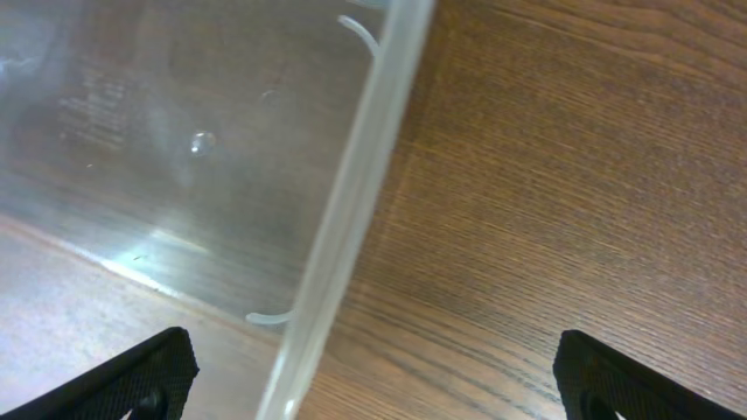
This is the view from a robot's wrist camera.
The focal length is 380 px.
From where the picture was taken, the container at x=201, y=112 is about 18 cm away.
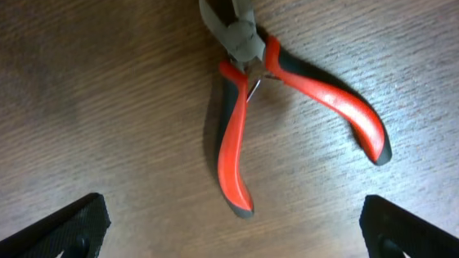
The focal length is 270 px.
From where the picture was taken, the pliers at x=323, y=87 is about 11 cm away.
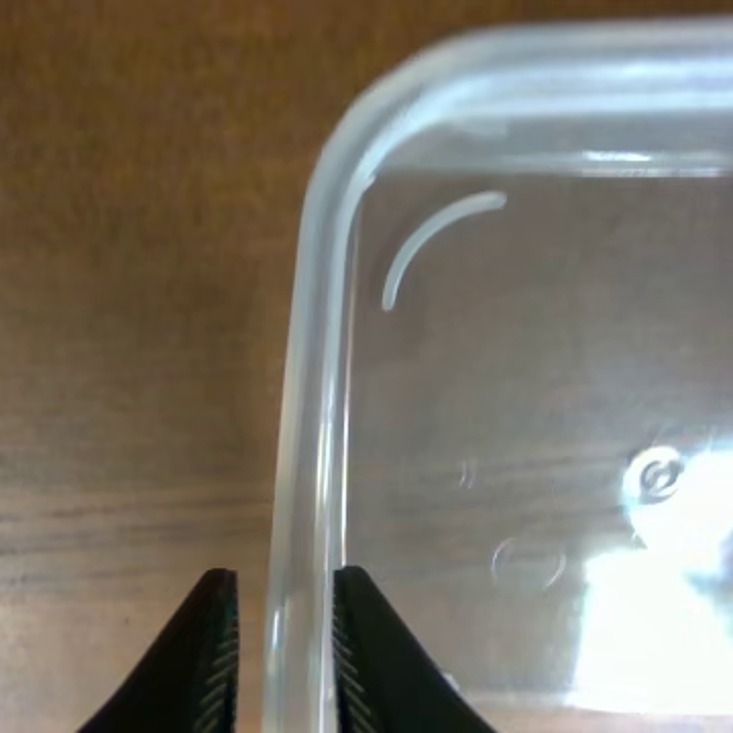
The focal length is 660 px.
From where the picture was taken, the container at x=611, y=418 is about 18 cm away.
